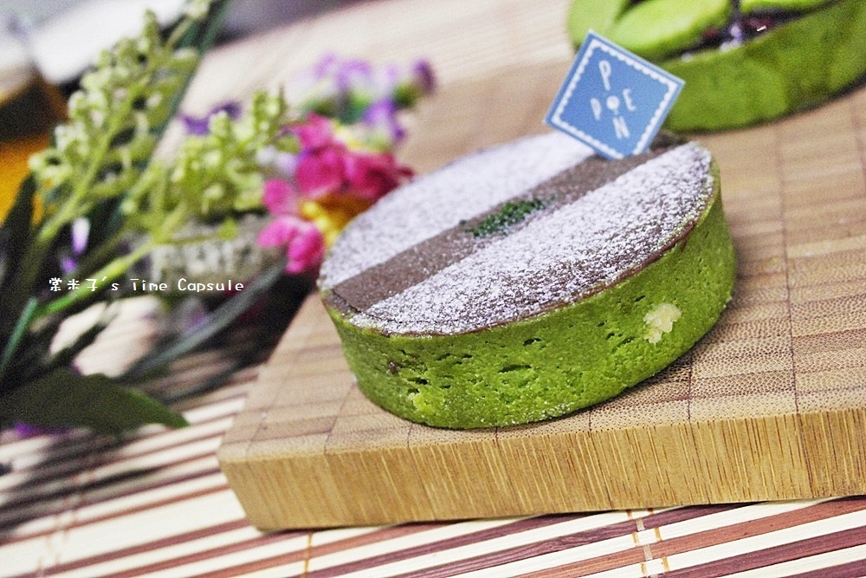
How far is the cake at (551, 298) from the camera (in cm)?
22.9
